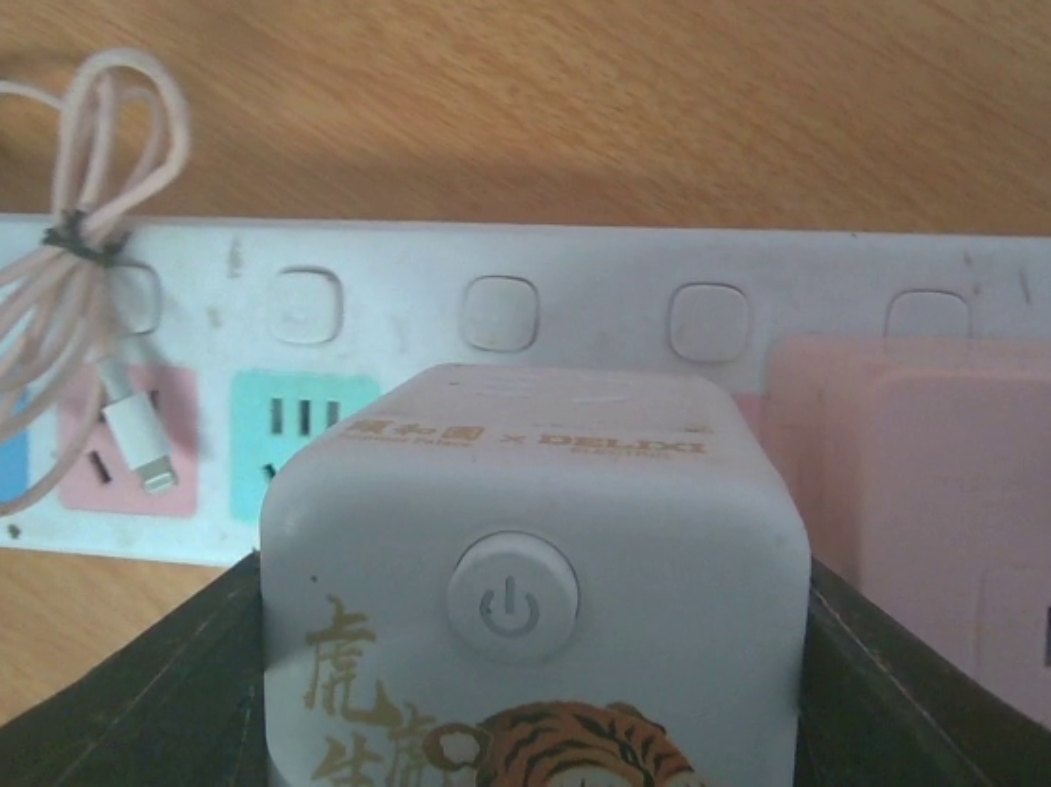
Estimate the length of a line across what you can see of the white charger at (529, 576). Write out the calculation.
Actual size ≈ 5.3 cm
Opposite edges: (263, 576), (808, 576)
Apparent size = 808 − 263 = 545 px
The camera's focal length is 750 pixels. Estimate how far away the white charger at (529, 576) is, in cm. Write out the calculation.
Distance = focal length × actual size ÷ apparent size = 750 × 5.3 ÷ 545 = 7.3 cm
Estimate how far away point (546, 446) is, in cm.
7.6
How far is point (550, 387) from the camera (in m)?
0.111
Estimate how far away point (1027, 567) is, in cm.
8.7
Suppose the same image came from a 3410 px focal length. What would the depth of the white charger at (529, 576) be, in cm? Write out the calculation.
Distance = focal length × actual size ÷ apparent size = 3410 × 5.3 ÷ 545 = 33.2 cm
